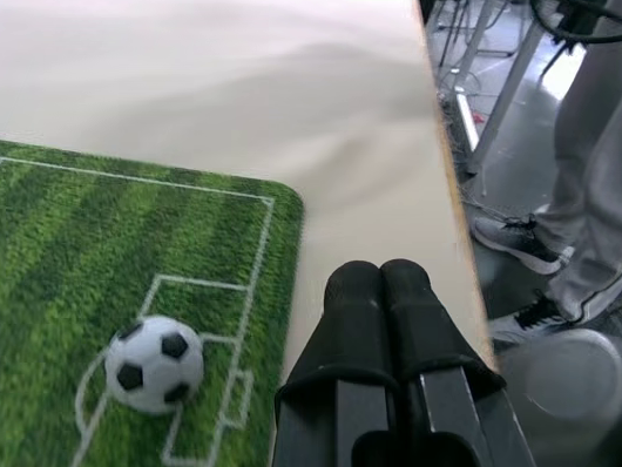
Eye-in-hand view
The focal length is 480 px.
<question>Find the distance between the soccer ball and the camera. [cm]</question>
<answer>The depth is 11.4 centimetres.</answer>
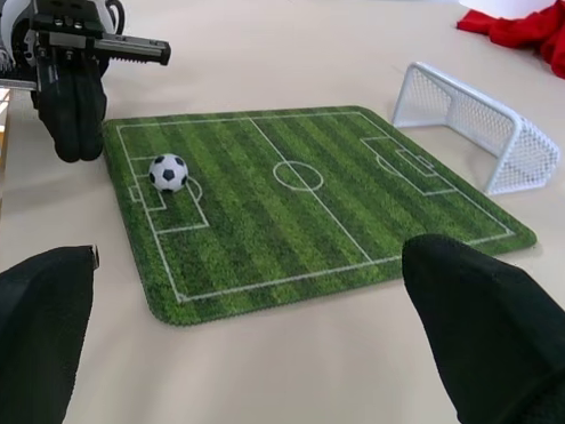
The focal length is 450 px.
<question>Find the distance between the soccer ball and the camera. [cm]</question>
<answer>The depth is 25.8 centimetres.</answer>
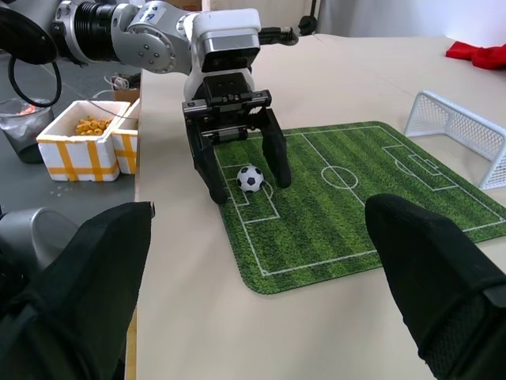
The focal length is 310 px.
<question>Find the distance between the soccer ball and the camera. [cm]</question>
<answer>The depth is 26.2 centimetres.</answer>
